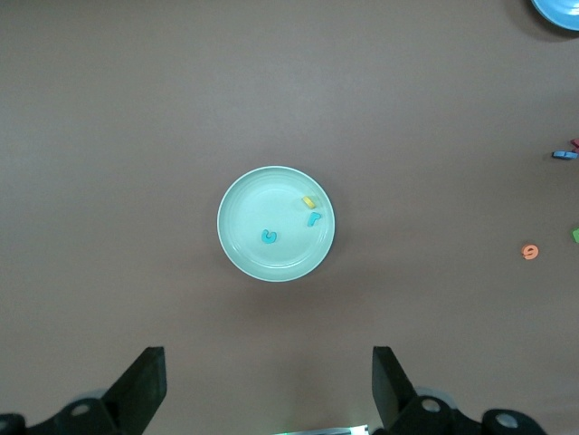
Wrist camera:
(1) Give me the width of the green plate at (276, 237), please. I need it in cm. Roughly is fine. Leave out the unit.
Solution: 20
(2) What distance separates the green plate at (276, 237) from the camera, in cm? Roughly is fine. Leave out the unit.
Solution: 61
